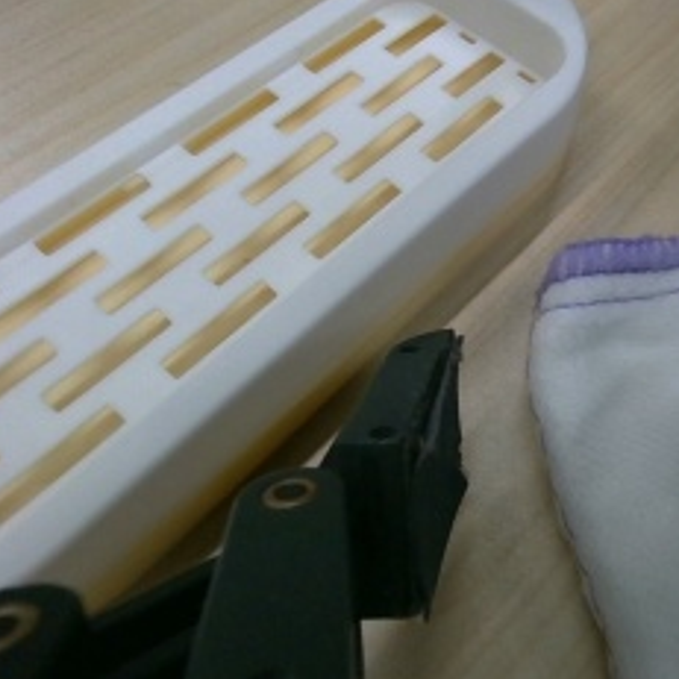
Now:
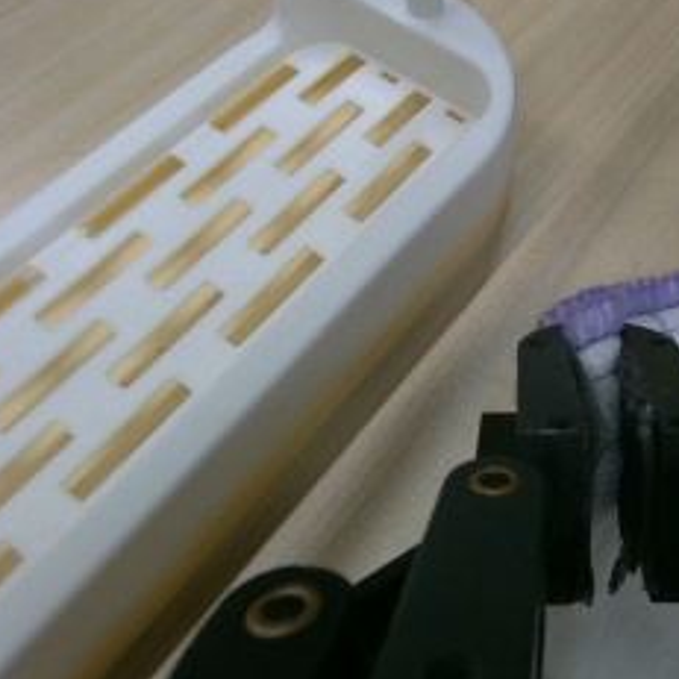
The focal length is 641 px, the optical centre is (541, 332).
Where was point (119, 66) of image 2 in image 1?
[217, 11]
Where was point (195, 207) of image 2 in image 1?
[287, 135]
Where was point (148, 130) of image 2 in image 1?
[249, 65]
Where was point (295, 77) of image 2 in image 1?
[381, 31]
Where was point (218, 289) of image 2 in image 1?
[304, 208]
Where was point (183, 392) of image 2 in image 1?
[270, 294]
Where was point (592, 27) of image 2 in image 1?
[653, 13]
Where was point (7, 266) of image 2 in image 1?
[119, 171]
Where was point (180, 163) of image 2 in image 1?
[275, 96]
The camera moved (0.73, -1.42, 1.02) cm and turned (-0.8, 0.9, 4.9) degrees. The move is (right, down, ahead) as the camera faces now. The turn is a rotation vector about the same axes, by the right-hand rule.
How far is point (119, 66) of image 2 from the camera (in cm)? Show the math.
Match in image 1: (217, 11)
Lens distortion: small
Corrected for the turn = (217, 11) rotated by (0.8, -0.9, -4.9) degrees = (175, 27)
Shift in x = 175 - 119 = 56 px
Pixels from centre = 175 - 541 = -366 px
Depth = (focal length · move right - pixels from centre · move ahead) / shift = (641 · 0.73 - (-366) · 1.02) / 56 = (467.93 - (-373.32)) / 56 = 841.25 / 56 = 15.0 cm
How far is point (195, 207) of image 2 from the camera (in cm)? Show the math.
Match in image 1: (287, 135)
Lens distortion: small
Corrected for the turn = (287, 135) rotated by (0.8, -0.9, -4.9) degrees = (258, 147)
Shift in x = 258 - 195 = 63 px
Pixels from centre = 258 - 541 = -283 px
Depth = (focal length · move right - pixels from centre · move ahead) / shift = (641 · 0.73 - (-283) · 1.02) / 63 = (467.93 - (-288.66)) / 63 = 756.59 / 63 = 12.0 cm
